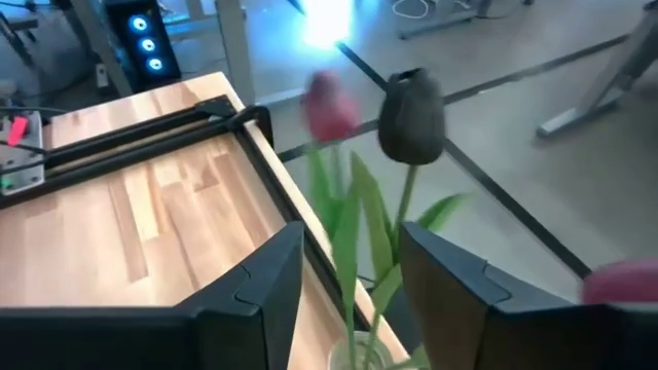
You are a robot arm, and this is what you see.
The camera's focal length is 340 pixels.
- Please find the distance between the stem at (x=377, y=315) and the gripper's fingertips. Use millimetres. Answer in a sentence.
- The Euclidean distance from the gripper fingertips to the stem at (x=377, y=315) is 122 mm.
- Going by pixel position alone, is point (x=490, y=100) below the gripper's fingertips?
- No.
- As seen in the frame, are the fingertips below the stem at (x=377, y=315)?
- No.
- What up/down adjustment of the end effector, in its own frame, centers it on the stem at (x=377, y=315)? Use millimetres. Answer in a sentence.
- For the arm to point straight at the stem at (x=377, y=315), its up/down shift in the gripper's frame is 97 mm down.
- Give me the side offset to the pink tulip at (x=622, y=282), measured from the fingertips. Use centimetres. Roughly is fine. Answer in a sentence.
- The side-to-side move that centers the gripper on the pink tulip at (x=622, y=282) is 9 cm right.
